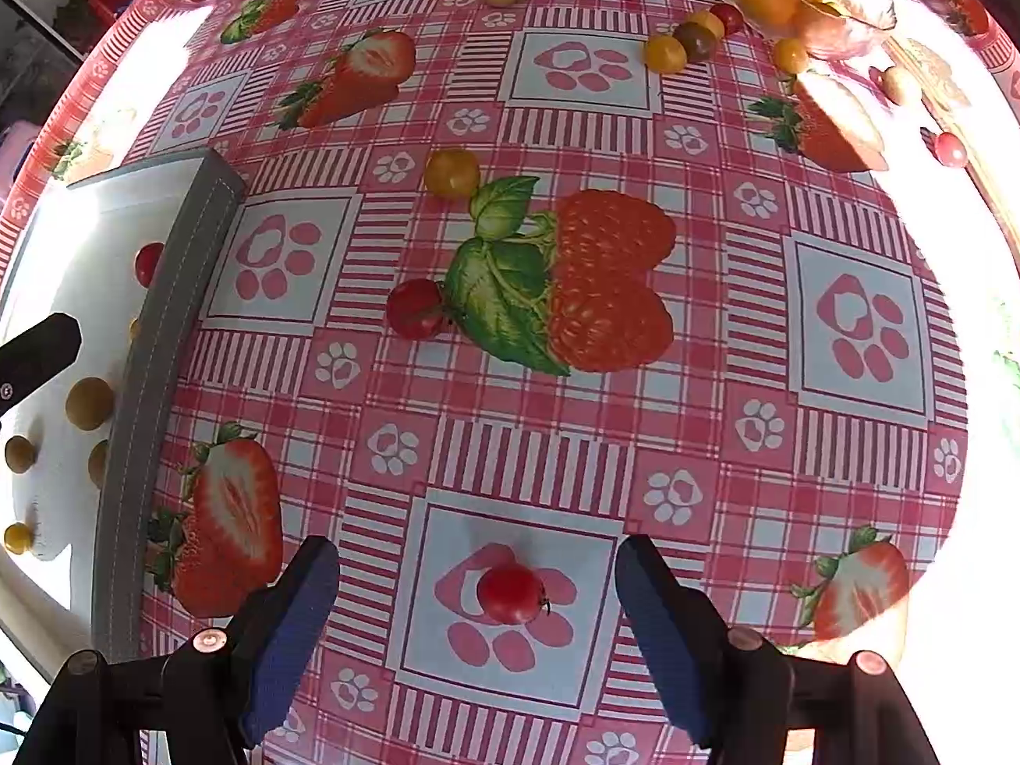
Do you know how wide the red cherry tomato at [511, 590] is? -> 20 mm.
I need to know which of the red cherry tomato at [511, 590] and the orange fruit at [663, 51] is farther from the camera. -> The orange fruit.
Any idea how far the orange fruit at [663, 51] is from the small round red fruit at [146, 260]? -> 270 mm.
